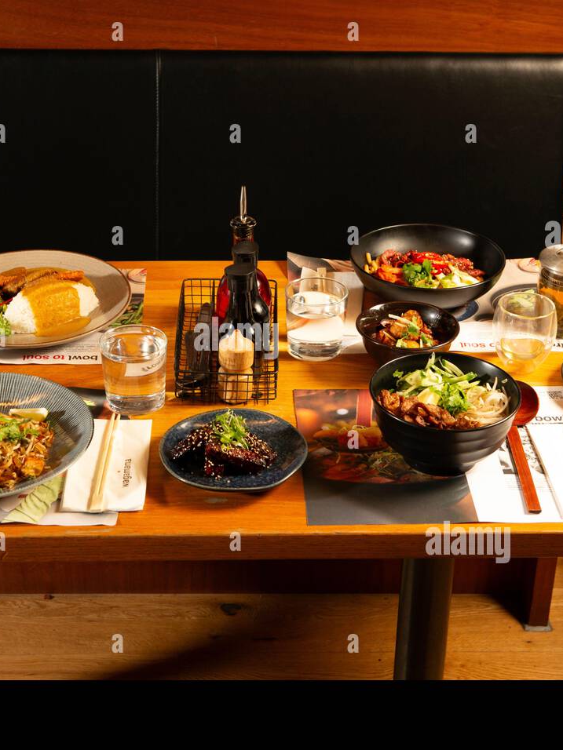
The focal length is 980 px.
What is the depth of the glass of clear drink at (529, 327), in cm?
160.8
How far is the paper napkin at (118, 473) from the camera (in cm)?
136.3
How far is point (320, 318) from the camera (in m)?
1.68
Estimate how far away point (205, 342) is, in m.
1.54
